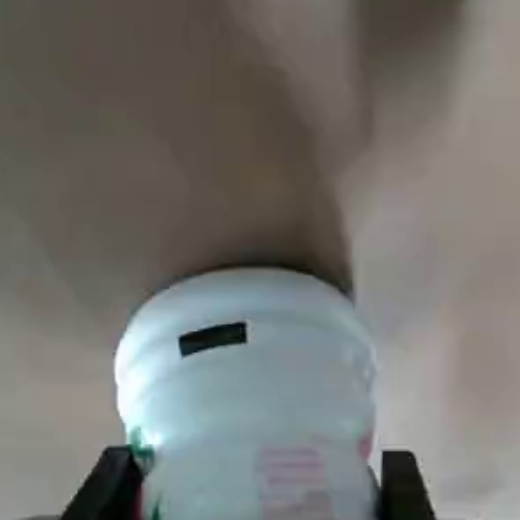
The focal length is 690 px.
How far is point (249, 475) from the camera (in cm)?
12.2
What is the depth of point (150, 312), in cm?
15.1
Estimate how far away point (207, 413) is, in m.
0.133
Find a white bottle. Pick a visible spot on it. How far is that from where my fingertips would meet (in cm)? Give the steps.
Where the fingertips would meet: pixel (263, 478), depth ≈ 15.6 cm
White bottle: pixel (247, 365), depth ≈ 13.8 cm
Ahead = object depth − fingertip depth = 13.8 − 15.6 = -1.8 cm
Right of the fingertips ≈ -0.2 cm
Down from the fingertips ≈ -2.9 cm
Distance = √(ahead² + right² + down²) = √((-1.8)² + (-0.2)² + (-2.9)²) = 3.4 cm
